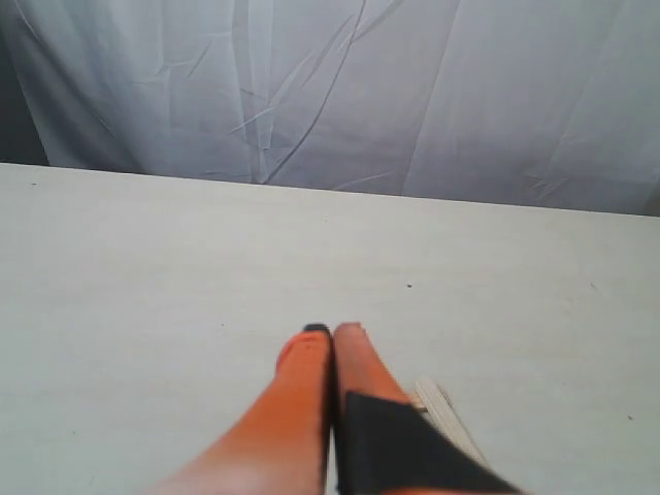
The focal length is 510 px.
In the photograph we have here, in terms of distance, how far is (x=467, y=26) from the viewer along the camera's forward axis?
0.724 m

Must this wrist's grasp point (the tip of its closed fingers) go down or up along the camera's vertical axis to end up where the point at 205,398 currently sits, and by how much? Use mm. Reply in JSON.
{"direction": "down", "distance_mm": 114}

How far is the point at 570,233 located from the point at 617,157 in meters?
0.225

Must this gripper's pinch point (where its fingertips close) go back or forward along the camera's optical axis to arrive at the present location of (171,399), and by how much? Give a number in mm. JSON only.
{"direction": "forward", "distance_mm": 301}

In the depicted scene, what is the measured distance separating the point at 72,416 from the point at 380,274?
34.7 centimetres

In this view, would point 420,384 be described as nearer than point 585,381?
Yes

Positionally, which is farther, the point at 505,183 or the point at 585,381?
the point at 505,183

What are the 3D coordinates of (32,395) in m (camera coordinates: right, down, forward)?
(-0.231, 0.134, 0.401)

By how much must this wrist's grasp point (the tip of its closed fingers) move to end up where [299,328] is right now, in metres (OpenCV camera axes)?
(-0.031, 0.072, 0.391)

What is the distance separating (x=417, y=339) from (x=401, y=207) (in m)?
0.258

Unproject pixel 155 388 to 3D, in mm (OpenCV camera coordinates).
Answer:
(-144, 136, 427)

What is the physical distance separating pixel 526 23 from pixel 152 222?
1.899 feet

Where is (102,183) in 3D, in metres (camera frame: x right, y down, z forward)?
(-0.285, -0.053, 0.645)

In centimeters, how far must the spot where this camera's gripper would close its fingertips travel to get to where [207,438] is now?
32.5

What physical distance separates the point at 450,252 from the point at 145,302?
0.387 meters

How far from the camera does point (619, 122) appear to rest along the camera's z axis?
2.796ft

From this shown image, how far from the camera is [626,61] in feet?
2.548

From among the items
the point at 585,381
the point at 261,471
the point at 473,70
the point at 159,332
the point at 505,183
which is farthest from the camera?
the point at 505,183

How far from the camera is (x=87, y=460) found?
36.9 centimetres

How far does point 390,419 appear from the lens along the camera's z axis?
0.254ft

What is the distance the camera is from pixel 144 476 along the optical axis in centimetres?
36.8

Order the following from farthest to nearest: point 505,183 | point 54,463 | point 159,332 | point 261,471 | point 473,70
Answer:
1. point 505,183
2. point 473,70
3. point 159,332
4. point 54,463
5. point 261,471

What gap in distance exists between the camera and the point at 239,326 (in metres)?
0.498

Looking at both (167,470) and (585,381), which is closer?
(167,470)

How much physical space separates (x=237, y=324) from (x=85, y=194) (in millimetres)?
272

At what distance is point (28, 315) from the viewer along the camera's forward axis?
1.514 ft

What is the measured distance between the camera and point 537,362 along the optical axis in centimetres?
54.3
